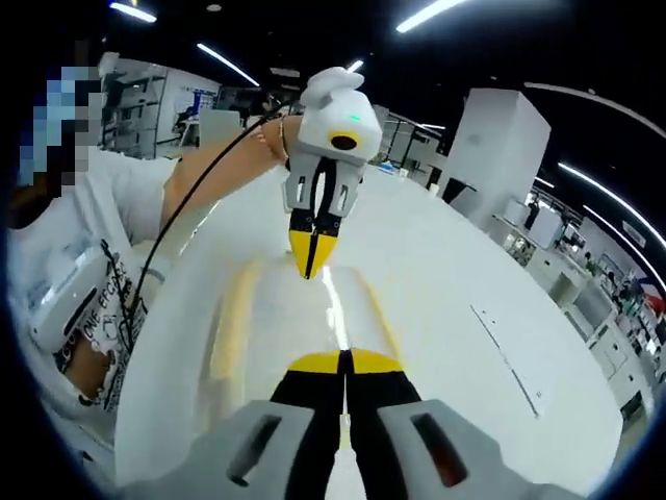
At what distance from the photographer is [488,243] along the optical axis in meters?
0.903

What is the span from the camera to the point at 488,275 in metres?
0.569

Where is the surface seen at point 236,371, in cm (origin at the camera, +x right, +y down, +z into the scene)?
(-11.2, 12.1, 18.3)

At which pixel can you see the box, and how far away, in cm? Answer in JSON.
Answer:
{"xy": [297, 324], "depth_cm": 26.2}

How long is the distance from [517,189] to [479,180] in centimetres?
70.3

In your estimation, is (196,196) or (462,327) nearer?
(196,196)

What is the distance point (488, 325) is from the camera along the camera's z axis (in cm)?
36.0

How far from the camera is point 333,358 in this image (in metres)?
0.098

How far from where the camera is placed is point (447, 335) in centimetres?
31.4

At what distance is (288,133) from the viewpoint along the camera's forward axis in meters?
0.220

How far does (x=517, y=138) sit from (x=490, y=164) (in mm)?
617

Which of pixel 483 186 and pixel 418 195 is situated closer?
pixel 418 195

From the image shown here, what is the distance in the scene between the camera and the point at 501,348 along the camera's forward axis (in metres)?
0.310

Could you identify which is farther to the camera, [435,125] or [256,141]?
[435,125]

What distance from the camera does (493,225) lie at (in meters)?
2.556

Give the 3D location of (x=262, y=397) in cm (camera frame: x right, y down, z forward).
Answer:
(-8.0, 14.0, 17.0)

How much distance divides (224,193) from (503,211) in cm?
336.4

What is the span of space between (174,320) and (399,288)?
0.362 metres
